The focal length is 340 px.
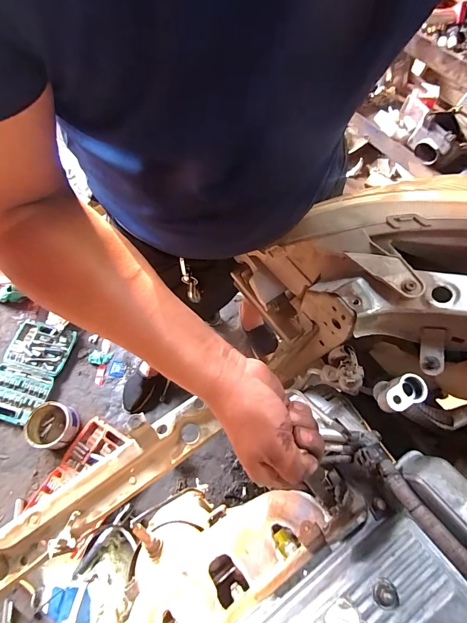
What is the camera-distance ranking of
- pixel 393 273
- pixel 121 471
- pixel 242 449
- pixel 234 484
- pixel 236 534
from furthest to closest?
pixel 234 484 → pixel 121 471 → pixel 236 534 → pixel 393 273 → pixel 242 449

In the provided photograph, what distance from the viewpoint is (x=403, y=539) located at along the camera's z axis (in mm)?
310

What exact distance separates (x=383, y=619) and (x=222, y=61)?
1.422 feet

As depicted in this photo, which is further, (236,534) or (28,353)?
(28,353)

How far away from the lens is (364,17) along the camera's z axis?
198 millimetres

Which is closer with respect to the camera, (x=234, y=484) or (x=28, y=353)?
(x=234, y=484)

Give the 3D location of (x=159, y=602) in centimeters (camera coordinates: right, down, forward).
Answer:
(-9.1, 35.9, 42.1)

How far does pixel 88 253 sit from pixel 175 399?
3.547 feet

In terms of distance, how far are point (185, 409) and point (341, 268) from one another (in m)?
0.522

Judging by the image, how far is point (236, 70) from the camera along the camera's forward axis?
0.681ft

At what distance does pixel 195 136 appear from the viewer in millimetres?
240

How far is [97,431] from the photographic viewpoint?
124.0cm

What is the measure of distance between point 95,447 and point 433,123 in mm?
1610

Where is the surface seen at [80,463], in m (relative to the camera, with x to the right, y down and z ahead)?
(-0.538, 0.534, 1.193)

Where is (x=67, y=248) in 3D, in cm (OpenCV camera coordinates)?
(-14.4, -5.5, 29.0)

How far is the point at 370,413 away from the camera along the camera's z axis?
0.528 metres

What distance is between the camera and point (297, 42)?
20.3 centimetres

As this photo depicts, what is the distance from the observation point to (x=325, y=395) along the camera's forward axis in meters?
0.512

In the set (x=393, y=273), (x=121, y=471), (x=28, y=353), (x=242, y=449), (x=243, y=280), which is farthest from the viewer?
(x=28, y=353)

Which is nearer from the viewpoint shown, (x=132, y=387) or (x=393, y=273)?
(x=393, y=273)

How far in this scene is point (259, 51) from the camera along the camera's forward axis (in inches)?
7.97

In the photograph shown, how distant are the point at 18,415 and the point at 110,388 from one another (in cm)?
34.2

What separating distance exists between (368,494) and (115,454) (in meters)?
0.587
